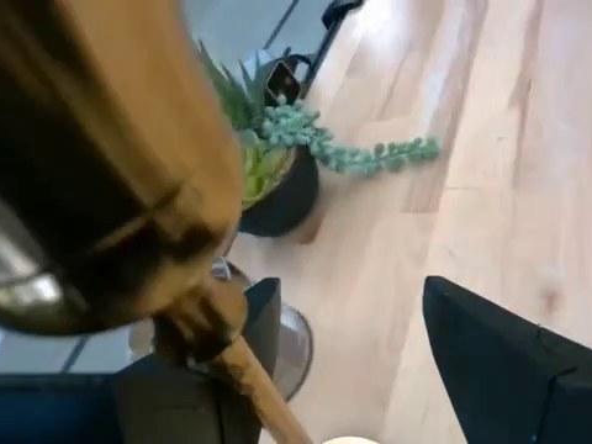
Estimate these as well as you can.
* **the surface at <341, 200> / the surface at <257, 231> distance:** 2.9 inches
* **the surface at <421, 122> / the surface at <353, 133> distance:** 2.6 inches
* **the surface at <295, 373> / the surface at <465, 102> distance:** 9.6 inches
* **lens-to-surface at <295, 373> distance:** 9.8 inches
* **the surface at <454, 243> range from camera:** 10.0 inches
* **the surface at <257, 231> observed depth:** 12.6 inches
* **the surface at <341, 200> camera distance:** 13.1 inches
* **nearer the camera, the surface at <465, 102> or the surface at <353, 133>:** the surface at <465, 102>
